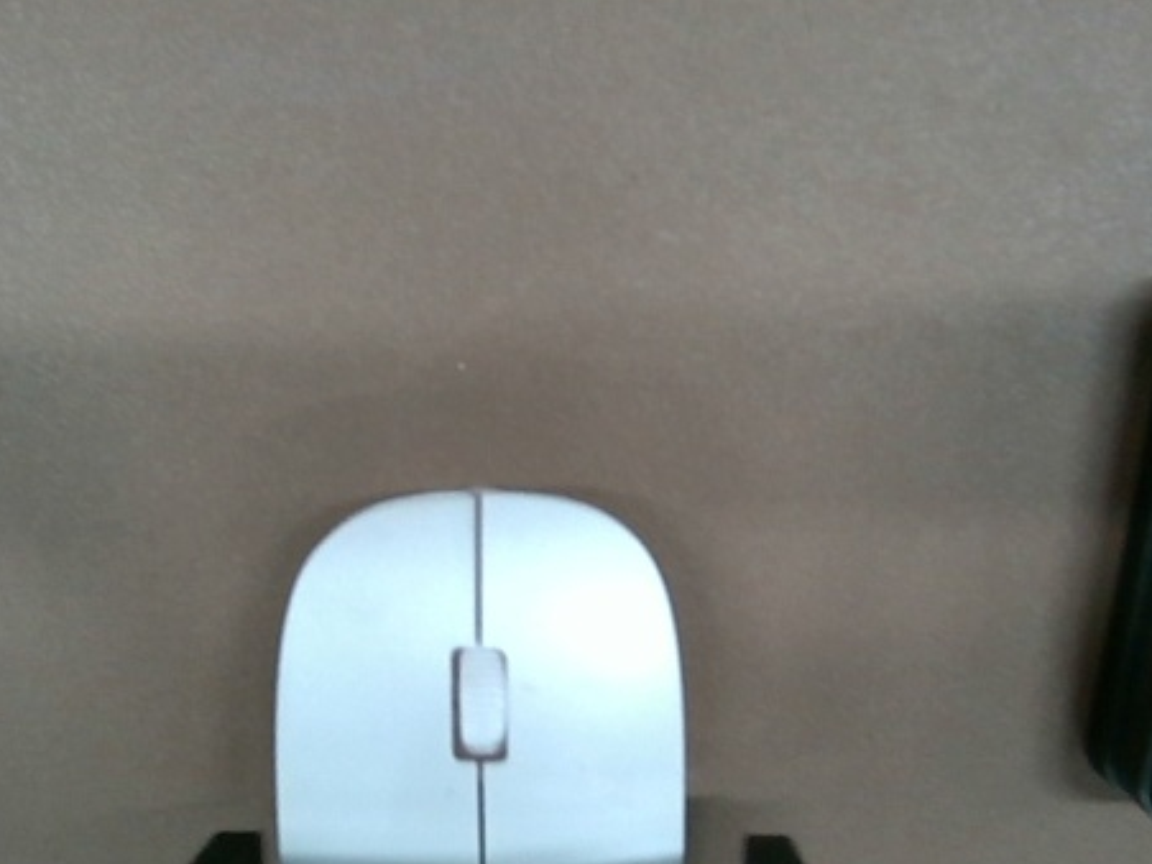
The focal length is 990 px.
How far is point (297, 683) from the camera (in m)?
0.13
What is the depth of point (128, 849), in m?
0.15
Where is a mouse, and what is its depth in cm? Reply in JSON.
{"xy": [481, 760], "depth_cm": 13.0}
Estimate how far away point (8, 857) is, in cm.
15.5
